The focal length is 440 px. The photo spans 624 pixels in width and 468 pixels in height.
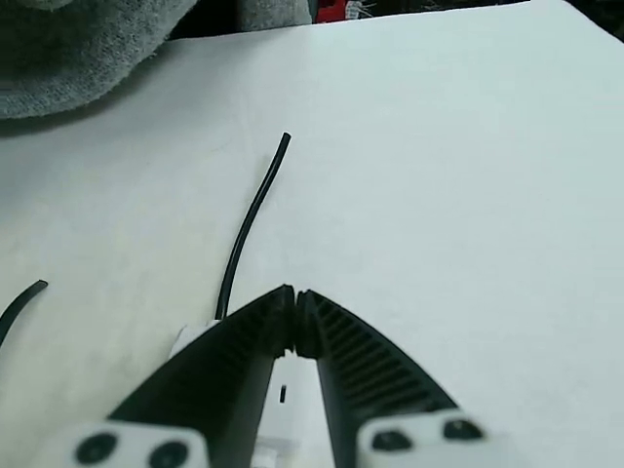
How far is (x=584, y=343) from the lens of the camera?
0.682 ft

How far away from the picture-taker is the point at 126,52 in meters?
0.259

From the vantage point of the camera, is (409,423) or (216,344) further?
(216,344)

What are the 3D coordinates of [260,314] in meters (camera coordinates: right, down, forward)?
(-0.012, 0.023, 0.119)

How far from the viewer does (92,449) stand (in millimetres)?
71

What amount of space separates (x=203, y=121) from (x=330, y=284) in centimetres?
14.6

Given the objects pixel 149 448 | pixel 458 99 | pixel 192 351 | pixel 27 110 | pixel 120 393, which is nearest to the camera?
pixel 149 448

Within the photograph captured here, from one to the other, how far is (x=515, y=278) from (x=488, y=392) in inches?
2.50

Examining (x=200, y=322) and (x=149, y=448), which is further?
(x=200, y=322)

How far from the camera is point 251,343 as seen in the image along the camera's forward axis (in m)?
0.106

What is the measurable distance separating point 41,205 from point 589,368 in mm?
292

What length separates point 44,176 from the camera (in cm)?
26.4

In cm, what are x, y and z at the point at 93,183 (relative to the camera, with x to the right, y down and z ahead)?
(-12.5, -2.6, 26.1)

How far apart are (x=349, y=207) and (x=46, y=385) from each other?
0.559ft

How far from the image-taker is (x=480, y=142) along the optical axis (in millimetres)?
288

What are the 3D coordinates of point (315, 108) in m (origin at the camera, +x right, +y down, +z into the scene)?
(0.006, -0.082, 0.304)

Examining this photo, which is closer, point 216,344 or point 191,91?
point 216,344

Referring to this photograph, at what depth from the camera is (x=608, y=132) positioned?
29.5 cm

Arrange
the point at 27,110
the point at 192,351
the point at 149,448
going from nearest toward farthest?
the point at 149,448
the point at 192,351
the point at 27,110

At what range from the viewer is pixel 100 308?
21.3 cm

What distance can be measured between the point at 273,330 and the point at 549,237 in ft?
0.636

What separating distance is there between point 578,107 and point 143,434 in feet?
1.119

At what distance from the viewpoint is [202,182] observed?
0.262m
